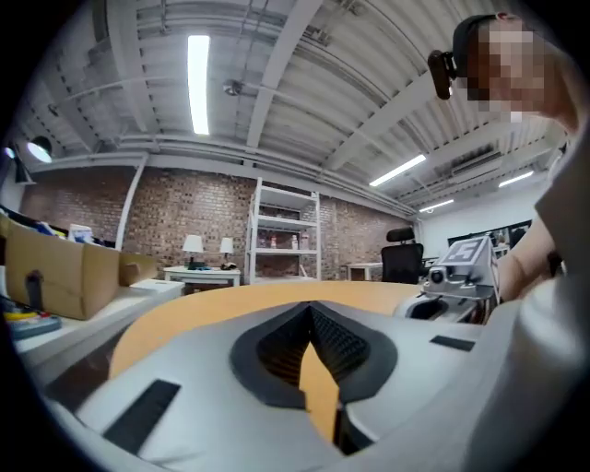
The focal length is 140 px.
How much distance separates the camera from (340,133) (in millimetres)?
2007

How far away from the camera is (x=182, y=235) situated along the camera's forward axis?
167.4 cm

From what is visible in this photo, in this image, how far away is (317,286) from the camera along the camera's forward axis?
0.734m

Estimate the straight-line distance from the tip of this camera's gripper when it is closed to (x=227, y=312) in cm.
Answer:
36.8

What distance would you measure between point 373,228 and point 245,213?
132.82 inches

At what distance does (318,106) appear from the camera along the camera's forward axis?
4.686ft

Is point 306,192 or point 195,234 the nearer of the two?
point 195,234

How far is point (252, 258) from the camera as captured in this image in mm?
1544

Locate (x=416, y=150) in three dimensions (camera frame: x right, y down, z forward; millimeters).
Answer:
(2221, -1618, 2131)

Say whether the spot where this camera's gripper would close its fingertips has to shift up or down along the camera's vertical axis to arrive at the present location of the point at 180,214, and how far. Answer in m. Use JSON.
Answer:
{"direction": "up", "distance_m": 0.302}

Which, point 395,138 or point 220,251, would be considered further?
point 395,138

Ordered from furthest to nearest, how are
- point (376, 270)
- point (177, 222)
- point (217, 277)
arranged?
1. point (376, 270)
2. point (177, 222)
3. point (217, 277)

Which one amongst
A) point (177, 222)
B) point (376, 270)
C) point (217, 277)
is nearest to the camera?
point (217, 277)

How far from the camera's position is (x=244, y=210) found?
2219 mm

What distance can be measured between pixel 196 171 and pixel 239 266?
69.78 inches

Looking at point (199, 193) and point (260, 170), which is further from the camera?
point (260, 170)

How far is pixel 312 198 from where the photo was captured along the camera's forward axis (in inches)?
85.17

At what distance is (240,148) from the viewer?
1.863m

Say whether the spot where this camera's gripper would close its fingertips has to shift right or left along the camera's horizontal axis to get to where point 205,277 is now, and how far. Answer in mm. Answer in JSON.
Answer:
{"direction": "left", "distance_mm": 1029}

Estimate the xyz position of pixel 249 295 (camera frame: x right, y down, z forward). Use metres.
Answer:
(-0.241, 0.275, 0.529)

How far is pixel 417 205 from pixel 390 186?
1.902m

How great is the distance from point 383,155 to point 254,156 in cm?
246.4

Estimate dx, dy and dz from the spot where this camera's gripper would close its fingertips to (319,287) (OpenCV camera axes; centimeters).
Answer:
(6.2, 25.0, 59.6)

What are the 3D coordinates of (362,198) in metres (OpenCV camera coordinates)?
(1.593, -0.901, 3.714)

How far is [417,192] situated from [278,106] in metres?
4.393

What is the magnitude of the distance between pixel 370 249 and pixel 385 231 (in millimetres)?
1034

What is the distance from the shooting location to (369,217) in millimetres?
3764
